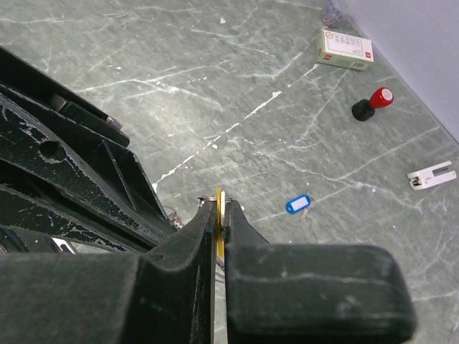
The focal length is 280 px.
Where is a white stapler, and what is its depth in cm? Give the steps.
Pixel: (432, 175)
Edges: (429, 167), (435, 185)
Apparent size = sqrt((435 - 429)^2 + (185 - 167)^2) = 19 px
Physical size: about 3.7 cm
Depth = focal length * physical size / apparent size = 280 * 3.7 / 19 = 54.5 cm
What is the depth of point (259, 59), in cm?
54.4
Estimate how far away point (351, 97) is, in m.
0.581
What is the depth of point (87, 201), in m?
0.120
